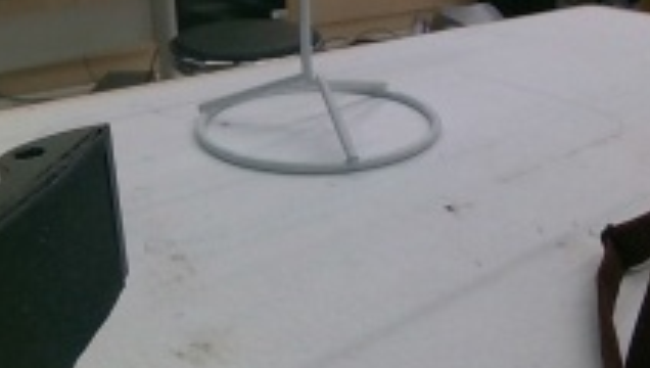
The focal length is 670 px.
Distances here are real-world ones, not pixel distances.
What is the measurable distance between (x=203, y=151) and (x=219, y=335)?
0.152 metres

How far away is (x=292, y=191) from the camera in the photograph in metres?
0.306

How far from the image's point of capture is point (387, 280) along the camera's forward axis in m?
0.241

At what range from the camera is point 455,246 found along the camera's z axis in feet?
0.852

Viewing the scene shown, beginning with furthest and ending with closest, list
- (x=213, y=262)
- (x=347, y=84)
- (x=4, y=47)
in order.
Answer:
(x=4, y=47) > (x=347, y=84) > (x=213, y=262)

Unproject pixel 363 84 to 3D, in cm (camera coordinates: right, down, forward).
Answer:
(2.6, -6.6, 43.5)

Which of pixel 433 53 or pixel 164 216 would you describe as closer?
pixel 164 216

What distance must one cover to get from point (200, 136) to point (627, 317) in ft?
0.741

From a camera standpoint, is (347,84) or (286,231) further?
(347,84)

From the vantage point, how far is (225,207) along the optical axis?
292mm

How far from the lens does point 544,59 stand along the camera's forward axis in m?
0.509

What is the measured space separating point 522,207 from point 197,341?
0.497ft

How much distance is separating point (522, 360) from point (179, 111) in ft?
0.881

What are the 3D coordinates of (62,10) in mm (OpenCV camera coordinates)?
(-699, -466, 1788)

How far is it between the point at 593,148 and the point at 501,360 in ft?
0.610

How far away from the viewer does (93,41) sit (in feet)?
6.186

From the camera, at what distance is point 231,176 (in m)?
0.320

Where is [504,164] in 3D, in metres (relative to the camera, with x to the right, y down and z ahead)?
(0.091, -0.010, 0.332)

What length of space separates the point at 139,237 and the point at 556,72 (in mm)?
338

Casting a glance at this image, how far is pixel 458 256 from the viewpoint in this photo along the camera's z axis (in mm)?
254

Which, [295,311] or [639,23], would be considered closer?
[295,311]

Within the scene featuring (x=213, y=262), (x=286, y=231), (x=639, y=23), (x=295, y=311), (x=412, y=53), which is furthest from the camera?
(x=639, y=23)

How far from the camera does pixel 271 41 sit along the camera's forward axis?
52.70 inches
